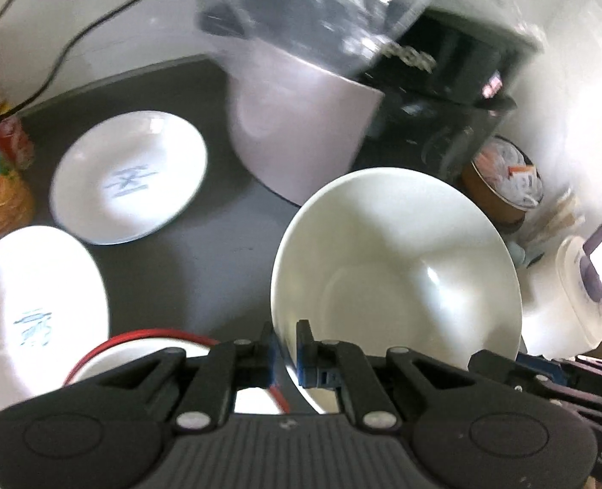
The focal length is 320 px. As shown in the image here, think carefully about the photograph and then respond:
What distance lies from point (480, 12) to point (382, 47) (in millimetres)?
79

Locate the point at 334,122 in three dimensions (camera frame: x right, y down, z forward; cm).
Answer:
(2.4, -8.6, 21.2)

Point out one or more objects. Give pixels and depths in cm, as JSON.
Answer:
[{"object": "red-rimmed bowl", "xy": [137, 347], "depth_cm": 17.7}, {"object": "large white bowl", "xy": [397, 266], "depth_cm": 21.4}, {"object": "dark counter", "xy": [188, 258], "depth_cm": 30.3}]

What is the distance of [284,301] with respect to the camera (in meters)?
0.15

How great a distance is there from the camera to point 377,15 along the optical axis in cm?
11.5

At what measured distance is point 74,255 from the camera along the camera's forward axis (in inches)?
9.71

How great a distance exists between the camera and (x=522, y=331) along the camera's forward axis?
1.622 feet

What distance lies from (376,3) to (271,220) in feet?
0.82

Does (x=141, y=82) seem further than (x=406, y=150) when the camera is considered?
Yes

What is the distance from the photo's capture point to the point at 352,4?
11.4 cm

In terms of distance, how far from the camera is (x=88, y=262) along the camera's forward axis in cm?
24.2

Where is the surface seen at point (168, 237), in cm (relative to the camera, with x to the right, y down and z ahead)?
(-13.7, -0.8, 30.8)

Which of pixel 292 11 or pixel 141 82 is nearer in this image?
pixel 292 11

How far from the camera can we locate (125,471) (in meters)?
0.04

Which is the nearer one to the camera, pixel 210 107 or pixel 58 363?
pixel 58 363

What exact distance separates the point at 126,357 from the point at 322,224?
0.497 ft

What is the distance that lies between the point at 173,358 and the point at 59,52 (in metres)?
0.42

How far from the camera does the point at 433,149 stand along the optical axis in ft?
0.70
